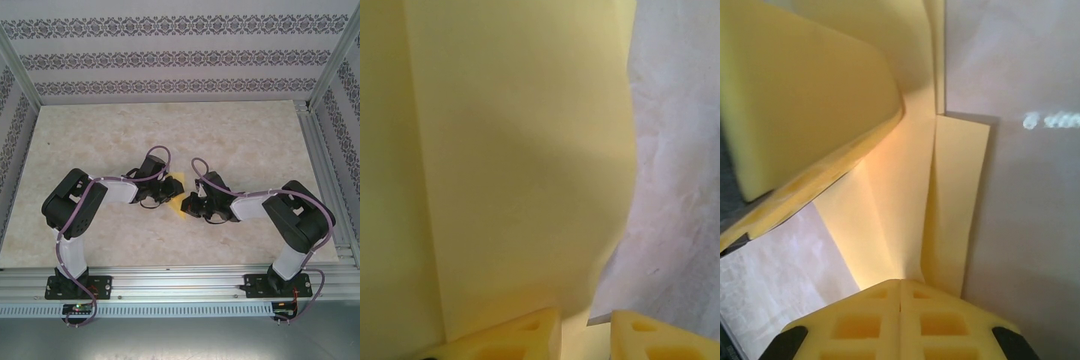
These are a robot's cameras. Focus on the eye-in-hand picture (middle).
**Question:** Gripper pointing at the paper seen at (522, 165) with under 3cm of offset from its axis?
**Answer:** No

